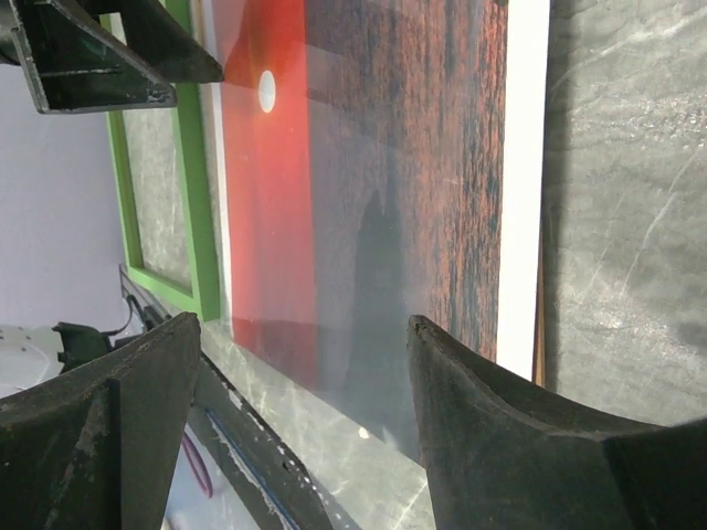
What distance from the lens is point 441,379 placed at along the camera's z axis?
0.11m

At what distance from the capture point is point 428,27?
199 mm

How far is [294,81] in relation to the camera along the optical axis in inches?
11.24

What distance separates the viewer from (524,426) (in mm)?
66

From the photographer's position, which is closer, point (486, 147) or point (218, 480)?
point (486, 147)

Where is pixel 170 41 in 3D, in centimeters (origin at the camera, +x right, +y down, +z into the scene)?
(-13.8, -16.9, 35.0)

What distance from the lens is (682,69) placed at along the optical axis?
137 millimetres

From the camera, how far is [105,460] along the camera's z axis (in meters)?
0.08

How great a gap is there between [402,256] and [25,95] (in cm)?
74.2

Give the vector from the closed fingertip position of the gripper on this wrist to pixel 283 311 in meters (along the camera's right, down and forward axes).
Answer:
(-0.035, 0.016, 0.194)

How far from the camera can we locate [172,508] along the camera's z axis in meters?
0.76

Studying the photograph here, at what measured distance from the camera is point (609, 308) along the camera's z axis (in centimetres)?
16.3

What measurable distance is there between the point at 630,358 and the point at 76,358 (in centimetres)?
56.5

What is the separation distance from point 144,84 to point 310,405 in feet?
0.80

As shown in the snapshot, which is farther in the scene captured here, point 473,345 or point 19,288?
point 19,288

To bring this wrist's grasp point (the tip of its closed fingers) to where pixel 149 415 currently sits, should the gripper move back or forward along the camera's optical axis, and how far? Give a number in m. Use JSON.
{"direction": "back", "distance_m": 0.045}

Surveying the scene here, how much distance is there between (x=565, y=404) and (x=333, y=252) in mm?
206

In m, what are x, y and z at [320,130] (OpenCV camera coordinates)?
(-0.019, -0.076, 0.271)

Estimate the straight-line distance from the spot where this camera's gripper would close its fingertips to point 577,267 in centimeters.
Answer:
9.7

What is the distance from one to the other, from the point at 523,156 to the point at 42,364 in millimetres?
546

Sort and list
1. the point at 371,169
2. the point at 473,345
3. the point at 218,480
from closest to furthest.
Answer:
1. the point at 473,345
2. the point at 371,169
3. the point at 218,480

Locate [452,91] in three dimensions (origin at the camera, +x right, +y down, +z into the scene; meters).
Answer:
(0.039, -0.070, 0.194)

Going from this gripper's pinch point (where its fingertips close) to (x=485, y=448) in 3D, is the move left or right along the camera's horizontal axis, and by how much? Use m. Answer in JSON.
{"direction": "right", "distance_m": 0.038}

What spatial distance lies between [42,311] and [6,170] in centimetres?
24.2

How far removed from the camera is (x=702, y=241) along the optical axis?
14.0cm

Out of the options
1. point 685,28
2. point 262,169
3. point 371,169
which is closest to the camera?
point 685,28
